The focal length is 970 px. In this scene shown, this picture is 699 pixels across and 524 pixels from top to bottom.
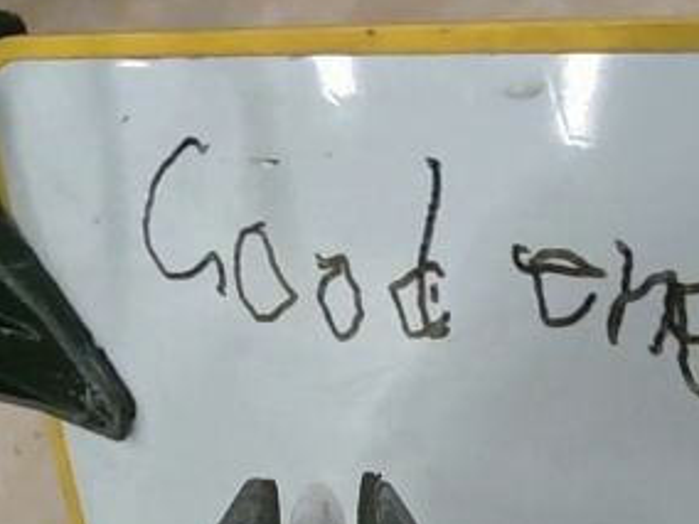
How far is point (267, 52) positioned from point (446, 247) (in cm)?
5.7

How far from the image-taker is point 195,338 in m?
0.251

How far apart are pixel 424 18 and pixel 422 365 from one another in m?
0.235

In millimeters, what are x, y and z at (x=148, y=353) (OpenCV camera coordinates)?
(-54, 25, 261)

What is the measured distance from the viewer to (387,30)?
196 mm

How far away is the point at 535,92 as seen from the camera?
0.185 m

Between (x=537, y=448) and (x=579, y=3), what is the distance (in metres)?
0.231

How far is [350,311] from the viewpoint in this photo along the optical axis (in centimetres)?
22.3

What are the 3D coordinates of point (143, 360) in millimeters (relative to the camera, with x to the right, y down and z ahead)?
(-56, 27, 263)

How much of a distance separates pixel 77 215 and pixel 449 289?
0.108 metres

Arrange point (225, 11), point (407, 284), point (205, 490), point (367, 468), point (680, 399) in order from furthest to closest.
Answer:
point (225, 11) > point (205, 490) > point (367, 468) > point (407, 284) > point (680, 399)

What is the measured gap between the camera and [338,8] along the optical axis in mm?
440

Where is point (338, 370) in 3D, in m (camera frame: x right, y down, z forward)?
(-0.003, 0.026, 0.229)

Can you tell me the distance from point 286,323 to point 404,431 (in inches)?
1.52

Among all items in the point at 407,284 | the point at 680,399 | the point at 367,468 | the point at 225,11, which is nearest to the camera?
the point at 680,399

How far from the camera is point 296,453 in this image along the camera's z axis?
24.4 centimetres

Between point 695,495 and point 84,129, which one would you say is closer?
point 695,495

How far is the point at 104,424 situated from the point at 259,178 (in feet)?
0.311

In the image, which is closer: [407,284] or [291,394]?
[407,284]

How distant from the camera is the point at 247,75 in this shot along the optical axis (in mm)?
217

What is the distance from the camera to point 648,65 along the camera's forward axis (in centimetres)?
17.3

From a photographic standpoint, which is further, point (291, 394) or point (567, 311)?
point (291, 394)

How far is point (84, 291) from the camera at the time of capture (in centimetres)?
26.6
